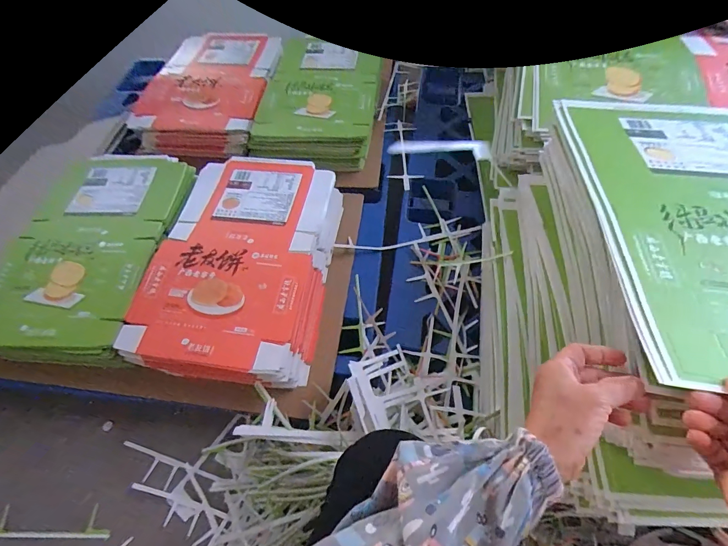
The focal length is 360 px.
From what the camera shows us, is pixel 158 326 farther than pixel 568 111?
Yes

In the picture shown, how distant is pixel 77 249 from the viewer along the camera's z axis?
0.677 metres

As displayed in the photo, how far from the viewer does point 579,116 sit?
549 mm

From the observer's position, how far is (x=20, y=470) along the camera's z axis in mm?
750

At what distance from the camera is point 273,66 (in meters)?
1.043

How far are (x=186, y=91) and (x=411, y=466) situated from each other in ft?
3.411

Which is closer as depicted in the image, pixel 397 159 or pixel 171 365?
pixel 171 365

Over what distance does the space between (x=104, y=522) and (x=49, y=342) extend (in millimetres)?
397

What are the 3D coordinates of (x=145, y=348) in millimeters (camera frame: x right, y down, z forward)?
(-393, 135, 644)

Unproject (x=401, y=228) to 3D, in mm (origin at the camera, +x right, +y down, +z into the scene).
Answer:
(92, -108, 872)

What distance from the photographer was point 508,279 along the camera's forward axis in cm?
62.0

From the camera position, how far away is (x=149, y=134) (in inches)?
36.94

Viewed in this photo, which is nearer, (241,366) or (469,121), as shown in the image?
(241,366)

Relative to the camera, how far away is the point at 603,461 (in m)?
0.399

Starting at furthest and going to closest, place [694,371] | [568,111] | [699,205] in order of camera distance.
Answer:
[568,111] > [699,205] > [694,371]

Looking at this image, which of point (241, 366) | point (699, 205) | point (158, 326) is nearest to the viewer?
point (699, 205)

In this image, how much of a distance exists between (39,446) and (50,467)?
7.0cm

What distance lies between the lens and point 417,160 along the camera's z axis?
0.986m

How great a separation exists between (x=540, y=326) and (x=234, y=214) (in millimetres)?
589

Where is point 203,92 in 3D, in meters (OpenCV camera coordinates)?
(-0.425, -0.478, 0.950)

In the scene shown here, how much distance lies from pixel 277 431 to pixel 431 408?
0.258m

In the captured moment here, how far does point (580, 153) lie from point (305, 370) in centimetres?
57.5

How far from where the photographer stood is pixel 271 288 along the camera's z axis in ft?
2.051
